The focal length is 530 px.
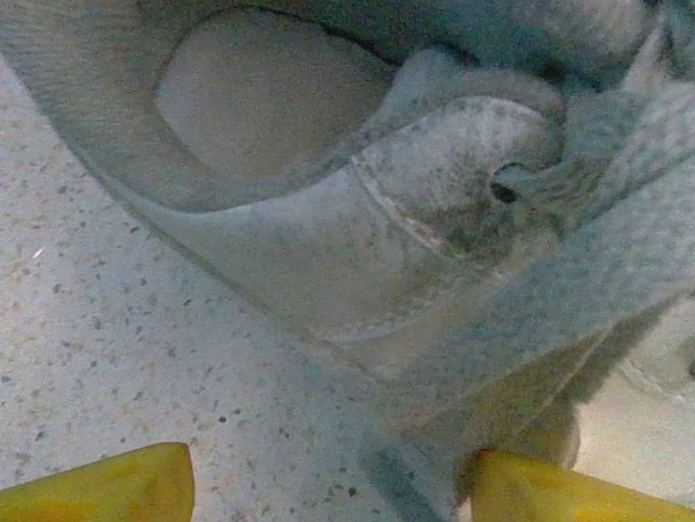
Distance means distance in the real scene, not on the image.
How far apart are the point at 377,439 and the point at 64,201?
0.15 metres

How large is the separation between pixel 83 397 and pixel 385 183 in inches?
6.00

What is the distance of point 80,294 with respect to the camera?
0.18m

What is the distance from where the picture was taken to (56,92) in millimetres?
85

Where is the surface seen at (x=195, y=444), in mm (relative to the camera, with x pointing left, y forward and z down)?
(48, 160, 57)

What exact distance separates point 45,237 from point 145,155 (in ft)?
0.43

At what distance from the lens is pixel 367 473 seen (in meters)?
0.15

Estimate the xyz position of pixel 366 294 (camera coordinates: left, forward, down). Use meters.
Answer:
(-0.003, 0.075, 0.005)

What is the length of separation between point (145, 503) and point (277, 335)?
0.10 m

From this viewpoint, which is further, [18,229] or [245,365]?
[18,229]

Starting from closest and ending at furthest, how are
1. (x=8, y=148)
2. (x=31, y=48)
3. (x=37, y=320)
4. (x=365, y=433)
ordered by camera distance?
(x=31, y=48) → (x=365, y=433) → (x=37, y=320) → (x=8, y=148)

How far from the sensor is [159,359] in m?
0.17

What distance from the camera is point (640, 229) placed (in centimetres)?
4.8

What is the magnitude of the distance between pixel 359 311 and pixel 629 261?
0.125 ft

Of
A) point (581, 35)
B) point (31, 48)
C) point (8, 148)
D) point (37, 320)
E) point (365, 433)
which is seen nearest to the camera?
point (581, 35)

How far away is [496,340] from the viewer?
63mm

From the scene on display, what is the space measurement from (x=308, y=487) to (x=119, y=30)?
4.91 inches

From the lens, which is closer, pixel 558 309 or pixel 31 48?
pixel 558 309

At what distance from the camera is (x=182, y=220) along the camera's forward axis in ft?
0.28

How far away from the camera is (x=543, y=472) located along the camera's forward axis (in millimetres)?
80

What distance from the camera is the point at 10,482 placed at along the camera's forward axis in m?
0.17

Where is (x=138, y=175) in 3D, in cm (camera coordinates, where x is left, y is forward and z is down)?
(3.5, 8.8, -1.4)

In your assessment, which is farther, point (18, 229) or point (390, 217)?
point (18, 229)
